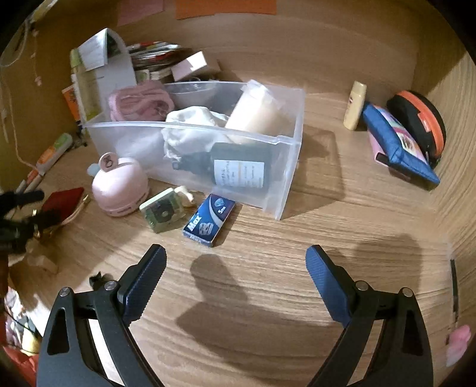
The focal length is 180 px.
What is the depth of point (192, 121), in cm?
18.3
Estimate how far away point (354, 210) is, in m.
0.165
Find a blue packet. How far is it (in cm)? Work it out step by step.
Pixel: (204, 226)
Edges: (196, 211), (222, 225)
Apparent span = √((222 - 196)² + (225 - 211)²) = 30 px
True span ≈ 2.5 cm
Distance from the camera = focal length × true span / apparent span = 180 × 2.5 / 30 = 15.0 cm
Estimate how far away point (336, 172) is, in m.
0.206
